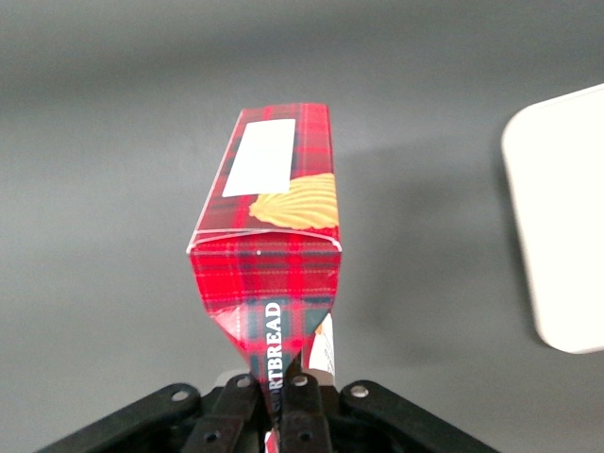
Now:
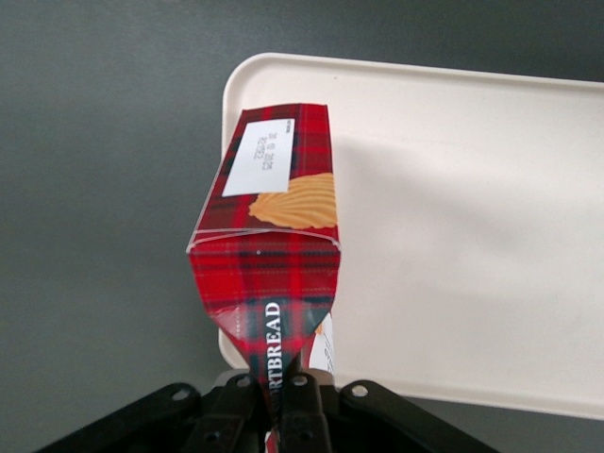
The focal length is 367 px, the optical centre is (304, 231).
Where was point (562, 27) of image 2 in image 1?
out of view
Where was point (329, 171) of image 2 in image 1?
moved
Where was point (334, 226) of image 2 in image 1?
moved
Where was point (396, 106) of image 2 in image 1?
out of view
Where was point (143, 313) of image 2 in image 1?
[463, 330]
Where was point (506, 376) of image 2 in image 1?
out of view
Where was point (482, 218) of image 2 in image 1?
out of view
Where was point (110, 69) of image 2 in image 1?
[404, 159]
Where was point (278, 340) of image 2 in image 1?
moved
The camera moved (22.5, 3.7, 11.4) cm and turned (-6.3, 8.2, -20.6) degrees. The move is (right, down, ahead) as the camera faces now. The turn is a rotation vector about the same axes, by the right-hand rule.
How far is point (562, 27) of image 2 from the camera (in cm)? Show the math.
Same point in image 1: out of view, so can't triangulate
Depth ≈ 25.0 cm
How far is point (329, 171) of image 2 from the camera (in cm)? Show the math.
Same point in image 1: it moved, so can't triangulate
Depth ≈ 12.6 cm
